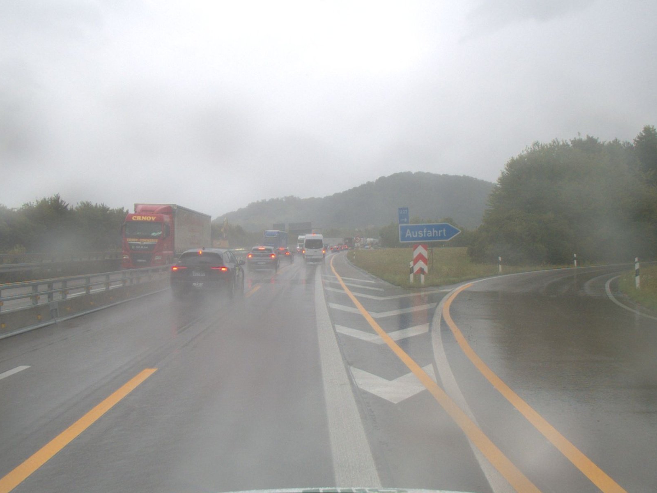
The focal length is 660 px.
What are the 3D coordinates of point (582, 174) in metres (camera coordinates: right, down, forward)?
(25.57, -6.92, 67.15)

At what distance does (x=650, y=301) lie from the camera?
1933cm

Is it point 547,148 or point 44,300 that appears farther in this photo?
point 547,148

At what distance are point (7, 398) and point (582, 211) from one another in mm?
61789

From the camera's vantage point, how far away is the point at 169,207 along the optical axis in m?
42.6

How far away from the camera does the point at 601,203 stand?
64.6 meters

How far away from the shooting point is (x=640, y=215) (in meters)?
70.5

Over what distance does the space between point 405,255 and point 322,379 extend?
21394 millimetres

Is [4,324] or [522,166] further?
[522,166]

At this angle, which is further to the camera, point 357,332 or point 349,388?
point 357,332

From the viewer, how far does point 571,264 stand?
5190 cm

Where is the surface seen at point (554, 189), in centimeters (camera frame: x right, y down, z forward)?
(2204, -534, 6488)

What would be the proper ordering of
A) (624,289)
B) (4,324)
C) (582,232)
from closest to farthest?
(4,324) < (624,289) < (582,232)

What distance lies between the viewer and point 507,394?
705 centimetres

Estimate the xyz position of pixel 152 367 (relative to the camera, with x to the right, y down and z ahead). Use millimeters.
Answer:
(-2187, 1442, 8242)

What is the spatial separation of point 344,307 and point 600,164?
5123cm

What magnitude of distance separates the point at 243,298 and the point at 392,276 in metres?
12.0

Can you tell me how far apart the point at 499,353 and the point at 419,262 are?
4.88 meters

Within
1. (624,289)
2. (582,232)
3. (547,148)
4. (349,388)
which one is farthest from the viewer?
(547,148)

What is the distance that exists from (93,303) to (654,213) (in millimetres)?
72850

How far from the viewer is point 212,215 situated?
1762cm

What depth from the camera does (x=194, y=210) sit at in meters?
17.7

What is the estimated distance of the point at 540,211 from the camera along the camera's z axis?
64755 millimetres
